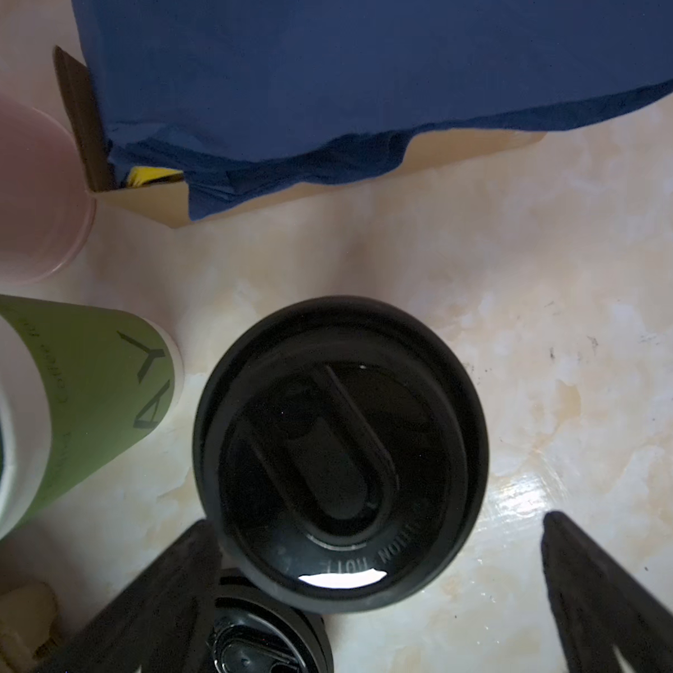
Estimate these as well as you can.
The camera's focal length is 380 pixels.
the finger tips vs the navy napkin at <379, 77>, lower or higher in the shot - lower
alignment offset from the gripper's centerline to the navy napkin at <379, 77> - left: 0.1 cm and up: 10.0 cm
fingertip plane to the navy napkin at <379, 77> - 8.5 cm
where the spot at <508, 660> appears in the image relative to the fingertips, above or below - below
